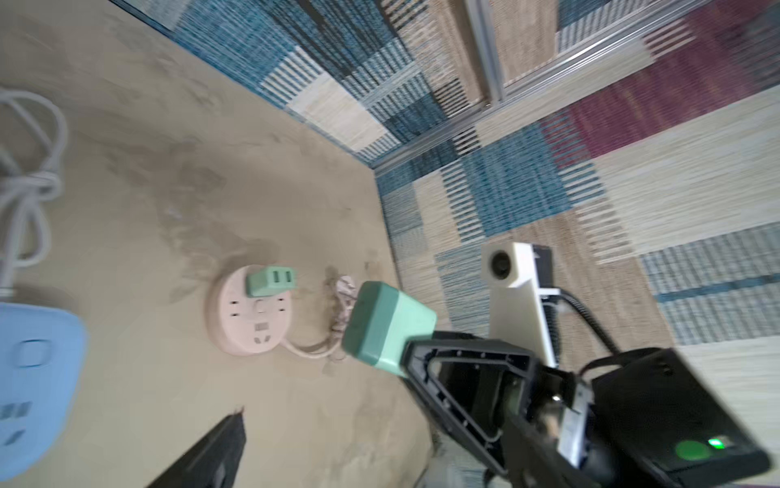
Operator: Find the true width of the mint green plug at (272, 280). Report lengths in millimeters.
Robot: 34 millimeters
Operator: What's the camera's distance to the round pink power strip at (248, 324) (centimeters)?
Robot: 32.3 centimeters
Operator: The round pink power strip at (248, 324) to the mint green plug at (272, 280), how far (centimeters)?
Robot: 5.5 centimeters
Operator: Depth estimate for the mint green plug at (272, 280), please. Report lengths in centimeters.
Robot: 32.9 centimeters
